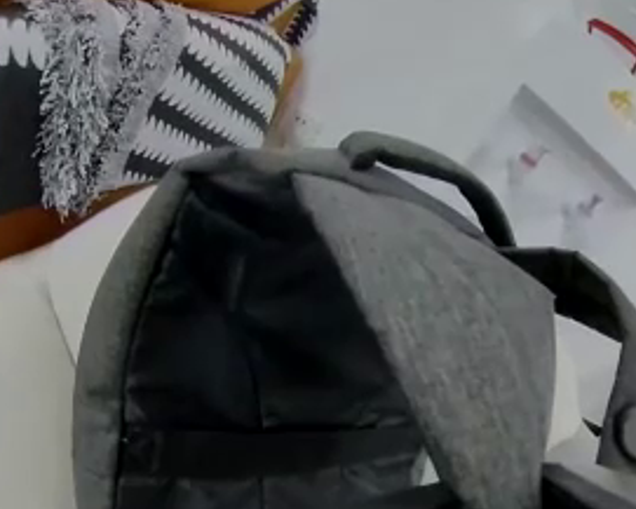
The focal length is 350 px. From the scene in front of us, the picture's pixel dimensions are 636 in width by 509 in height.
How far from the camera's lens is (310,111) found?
31.60 inches

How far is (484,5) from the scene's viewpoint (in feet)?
1.873

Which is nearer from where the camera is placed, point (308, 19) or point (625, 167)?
point (625, 167)

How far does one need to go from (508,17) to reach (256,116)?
1.613 ft

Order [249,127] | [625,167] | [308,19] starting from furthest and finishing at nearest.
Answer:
[308,19]
[249,127]
[625,167]

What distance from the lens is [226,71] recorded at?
524 millimetres

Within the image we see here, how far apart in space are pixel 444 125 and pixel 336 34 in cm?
29.4

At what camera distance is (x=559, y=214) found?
41.0 centimetres

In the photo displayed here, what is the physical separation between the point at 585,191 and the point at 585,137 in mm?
77

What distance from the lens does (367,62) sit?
713 mm

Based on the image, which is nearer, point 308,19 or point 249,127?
point 249,127

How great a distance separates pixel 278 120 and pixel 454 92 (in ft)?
1.271

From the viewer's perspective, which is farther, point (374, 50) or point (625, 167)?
point (374, 50)

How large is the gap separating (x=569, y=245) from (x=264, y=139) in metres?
0.560

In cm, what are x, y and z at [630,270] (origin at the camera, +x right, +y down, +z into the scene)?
(73.4, 2.5, 62.5)

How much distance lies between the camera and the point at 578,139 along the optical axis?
1.154 ft

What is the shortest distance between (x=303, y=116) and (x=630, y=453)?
32.92 inches

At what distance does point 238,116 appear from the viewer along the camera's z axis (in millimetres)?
599

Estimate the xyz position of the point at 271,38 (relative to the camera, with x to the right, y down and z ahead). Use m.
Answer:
(-0.106, -0.359, 0.614)

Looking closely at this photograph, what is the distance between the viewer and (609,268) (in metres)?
0.646

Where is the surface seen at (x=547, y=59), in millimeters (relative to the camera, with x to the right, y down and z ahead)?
(239, -244, 333)

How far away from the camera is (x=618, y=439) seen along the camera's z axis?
91 millimetres

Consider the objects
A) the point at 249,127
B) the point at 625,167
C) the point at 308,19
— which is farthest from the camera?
the point at 308,19
